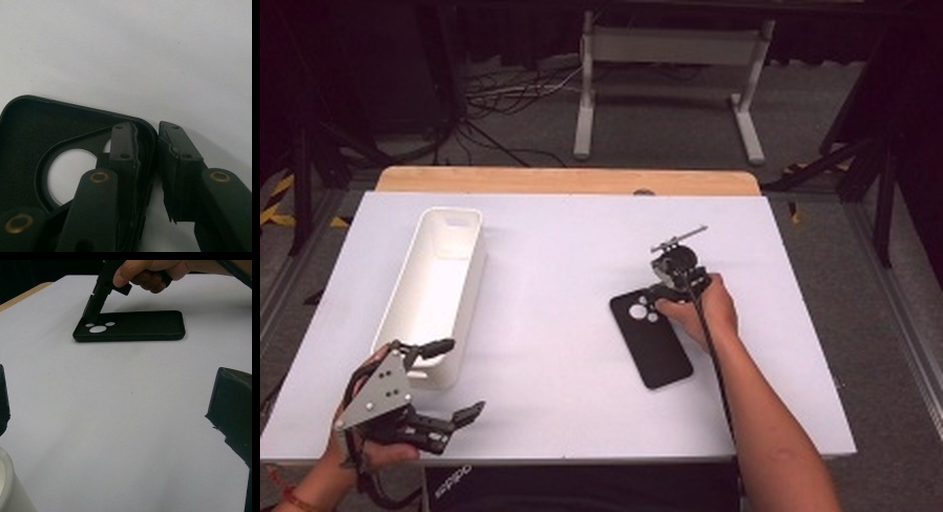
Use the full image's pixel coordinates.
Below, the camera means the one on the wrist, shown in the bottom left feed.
<question>What depth does the camera see the phone case at (x=138, y=325) at? No need to be exact.</question>
<answer>0.37 m</answer>
<question>Quick sanity check: the point at (x=62, y=410) more than 0.5 m out from the camera? (yes/no)</question>
<answer>no</answer>
<question>The point at (x=173, y=289): less than 0.3 m from camera? (yes/no)</question>
<answer>no</answer>
